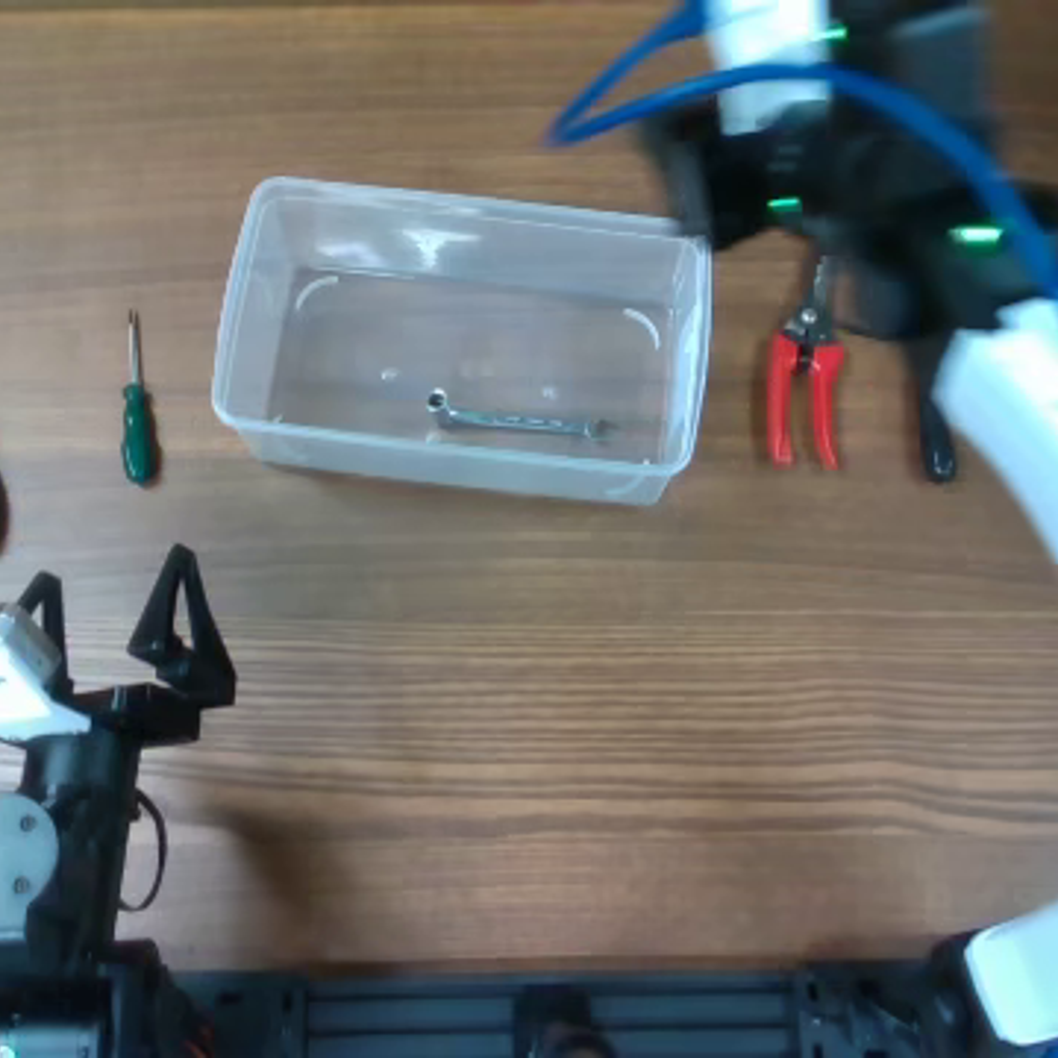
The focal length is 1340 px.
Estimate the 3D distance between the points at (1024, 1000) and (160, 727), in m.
0.446
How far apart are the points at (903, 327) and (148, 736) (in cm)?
43.2
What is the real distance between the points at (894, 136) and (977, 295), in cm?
8.6
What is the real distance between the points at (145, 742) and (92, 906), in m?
0.096
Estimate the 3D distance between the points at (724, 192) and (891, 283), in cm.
15.7
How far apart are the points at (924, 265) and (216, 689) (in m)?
0.406
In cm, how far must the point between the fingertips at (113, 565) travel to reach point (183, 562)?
5.3
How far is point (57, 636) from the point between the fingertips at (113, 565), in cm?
5.8
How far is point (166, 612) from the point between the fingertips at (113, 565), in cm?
8.2
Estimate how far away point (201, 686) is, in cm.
69.6
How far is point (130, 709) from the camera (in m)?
0.668
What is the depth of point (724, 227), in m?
0.667
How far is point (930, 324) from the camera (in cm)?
52.7
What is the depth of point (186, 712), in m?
0.708
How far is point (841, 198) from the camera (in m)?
0.592
